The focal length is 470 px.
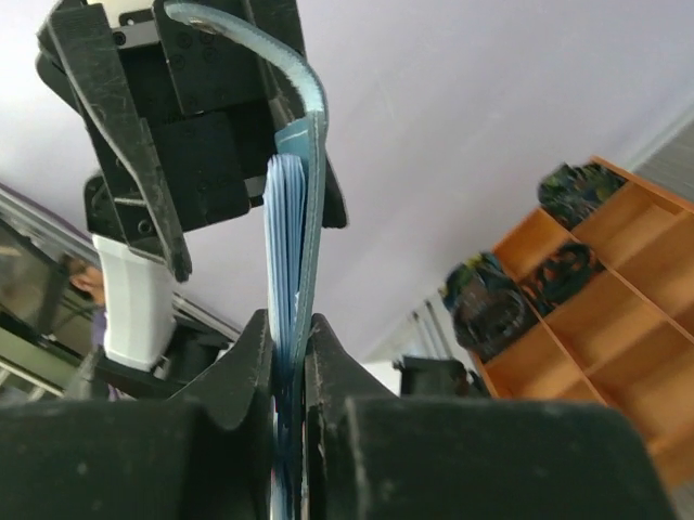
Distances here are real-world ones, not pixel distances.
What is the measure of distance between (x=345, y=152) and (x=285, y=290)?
1.910ft

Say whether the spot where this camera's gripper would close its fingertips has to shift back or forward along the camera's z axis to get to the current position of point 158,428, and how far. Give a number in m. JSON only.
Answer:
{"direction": "back", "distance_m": 0.112}

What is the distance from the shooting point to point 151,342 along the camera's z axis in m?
0.44

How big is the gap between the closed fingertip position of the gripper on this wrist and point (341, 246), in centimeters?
59.8

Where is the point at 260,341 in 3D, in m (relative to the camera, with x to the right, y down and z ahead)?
(-0.021, 0.020, 0.111)

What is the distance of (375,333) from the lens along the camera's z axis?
2.734 feet

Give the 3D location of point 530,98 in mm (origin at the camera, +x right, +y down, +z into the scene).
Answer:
(245, -218, 659)

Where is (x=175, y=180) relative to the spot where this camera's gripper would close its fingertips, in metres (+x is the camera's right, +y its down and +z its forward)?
(-0.060, -0.056, 0.060)

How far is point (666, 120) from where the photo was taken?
68.7cm

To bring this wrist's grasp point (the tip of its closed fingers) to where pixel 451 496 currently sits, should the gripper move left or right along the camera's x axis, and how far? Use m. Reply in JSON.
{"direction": "right", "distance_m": 0.026}

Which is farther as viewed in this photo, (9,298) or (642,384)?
(9,298)

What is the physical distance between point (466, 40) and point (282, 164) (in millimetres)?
589

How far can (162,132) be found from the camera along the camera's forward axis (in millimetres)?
202

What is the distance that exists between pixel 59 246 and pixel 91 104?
0.61 m

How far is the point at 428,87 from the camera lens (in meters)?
0.64

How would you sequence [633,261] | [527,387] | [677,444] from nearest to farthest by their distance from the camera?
1. [677,444]
2. [633,261]
3. [527,387]

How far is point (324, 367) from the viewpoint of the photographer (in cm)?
9.6

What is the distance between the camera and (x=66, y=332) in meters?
0.73

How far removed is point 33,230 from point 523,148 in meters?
0.73

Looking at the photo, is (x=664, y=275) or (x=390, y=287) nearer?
(x=664, y=275)

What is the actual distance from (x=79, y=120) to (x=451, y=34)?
0.51 metres

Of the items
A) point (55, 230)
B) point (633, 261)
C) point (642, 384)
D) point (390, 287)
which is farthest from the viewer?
point (390, 287)

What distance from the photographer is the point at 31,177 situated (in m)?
0.64

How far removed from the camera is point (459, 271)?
0.66 m

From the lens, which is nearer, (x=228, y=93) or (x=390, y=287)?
(x=228, y=93)

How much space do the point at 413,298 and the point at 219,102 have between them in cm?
63.4

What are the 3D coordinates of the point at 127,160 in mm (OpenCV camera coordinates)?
(-79, -36, 161)
